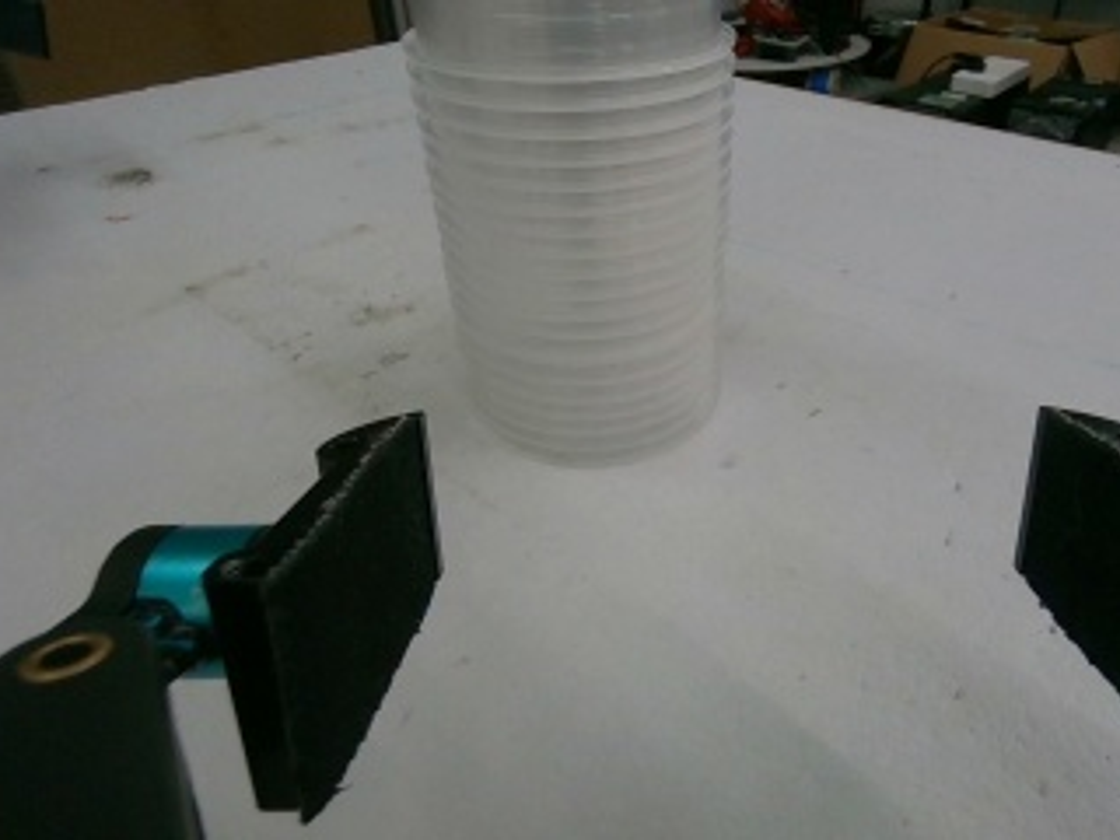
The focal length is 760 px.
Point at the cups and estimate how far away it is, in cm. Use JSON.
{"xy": [582, 225], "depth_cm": 15.4}
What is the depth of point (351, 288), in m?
0.27
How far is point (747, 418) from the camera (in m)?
0.21
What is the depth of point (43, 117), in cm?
44.1
